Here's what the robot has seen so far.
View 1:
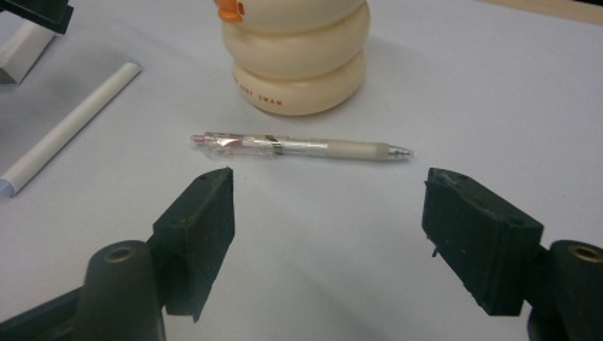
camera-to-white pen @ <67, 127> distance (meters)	0.231
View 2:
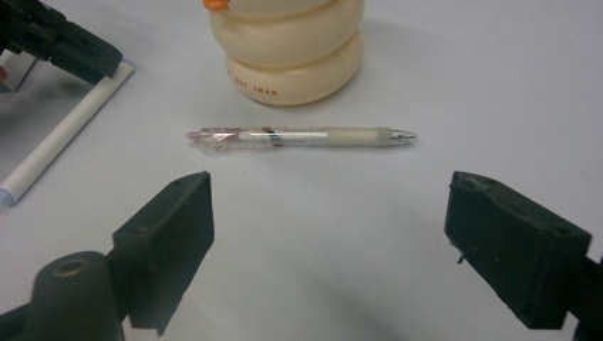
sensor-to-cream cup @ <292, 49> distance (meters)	0.175
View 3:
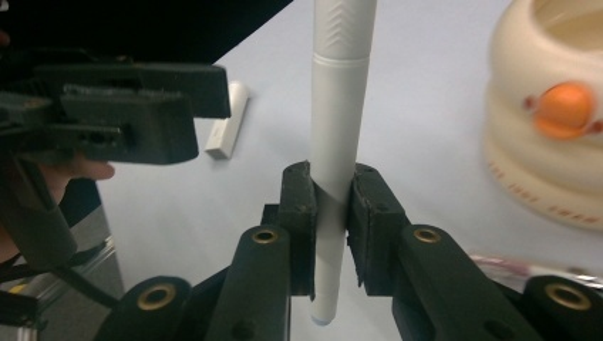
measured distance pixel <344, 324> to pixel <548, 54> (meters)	0.159
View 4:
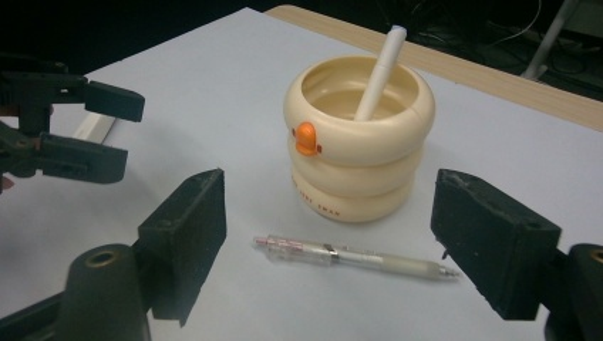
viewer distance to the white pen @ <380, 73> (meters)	0.213
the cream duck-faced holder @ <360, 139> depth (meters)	0.174
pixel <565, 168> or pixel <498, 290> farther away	pixel <565, 168>
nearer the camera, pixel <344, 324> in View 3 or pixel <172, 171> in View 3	pixel <344, 324> in View 3
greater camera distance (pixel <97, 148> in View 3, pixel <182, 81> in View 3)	pixel <182, 81> in View 3
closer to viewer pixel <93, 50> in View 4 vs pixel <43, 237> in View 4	pixel <43, 237> in View 4
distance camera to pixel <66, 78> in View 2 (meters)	0.282
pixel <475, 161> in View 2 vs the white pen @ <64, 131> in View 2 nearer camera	pixel <475, 161> in View 2
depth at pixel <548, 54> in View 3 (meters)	0.110
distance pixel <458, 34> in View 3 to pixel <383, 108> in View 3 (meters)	0.101
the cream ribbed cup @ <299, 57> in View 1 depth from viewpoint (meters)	0.181
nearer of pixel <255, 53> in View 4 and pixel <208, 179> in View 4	pixel <208, 179> in View 4
